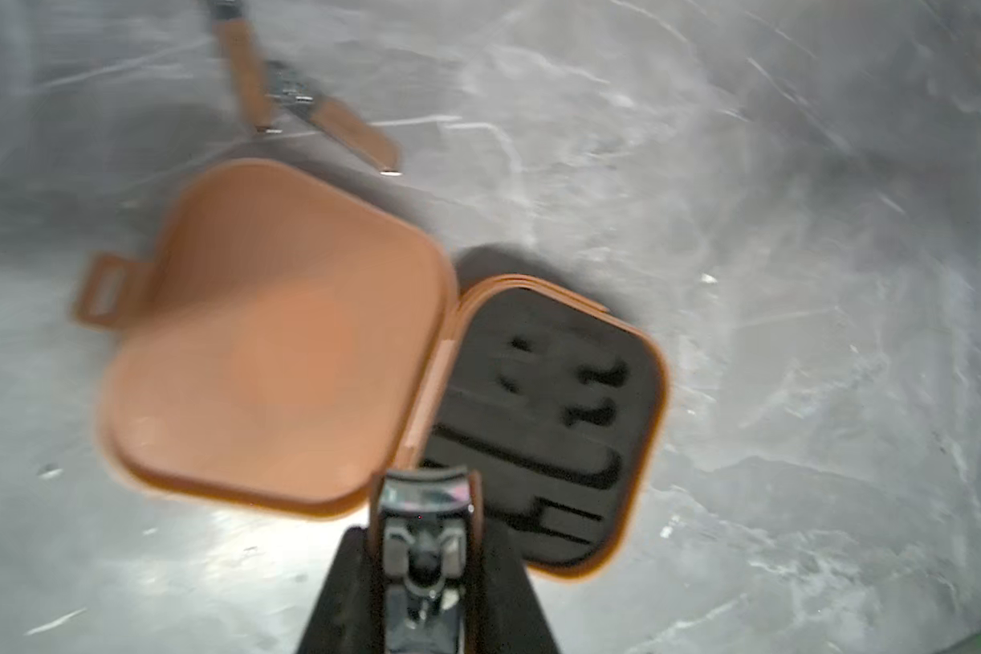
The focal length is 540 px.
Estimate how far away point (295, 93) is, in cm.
21.1
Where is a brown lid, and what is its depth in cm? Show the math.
Location: (282, 315)
Edge pixels: (93, 271), (410, 408)
Size in the image = √((410 − 93)² + (408 − 271)²) = 345 px
Real size ≈ 12.6 cm
Depth = focal length × real size ÷ size in the image = 540 × 12.6 ÷ 345 = 19.7 cm
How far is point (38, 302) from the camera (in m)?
0.191
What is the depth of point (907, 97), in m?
0.293
